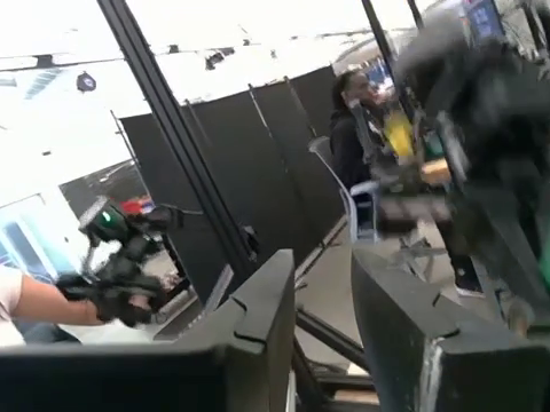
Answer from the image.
At what distance from the camera does the point at (322, 188) appear?
[a] 3.8 m [b] 2.2 m [c] 1.3 m [d] 6.4 m
a
How far off is the point at (300, 80) from whoever took this picture?
[a] 1.9 m [b] 3.9 m [c] 7.8 m
b
Which has the larger distance to the camera, the point at (356, 389) or the point at (315, 93)?
[a] the point at (356, 389) [b] the point at (315, 93)
b
Find the distance between the point at (2, 29) and the camera.
[a] 2.9 m [b] 5.7 m [c] 11.5 m [d] 23.1 m
a
How far off is the point at (111, 164) from whoever took this picture?
[a] 5.7 m [b] 3.5 m
b
Along the viewing direction, how far away is the point at (242, 151)?
[a] 3.2 m [b] 2.2 m
a
So how far is the point at (242, 151) from the point at (2, 29)?
[a] 4.1 m [b] 2.0 m [c] 8.2 m
b
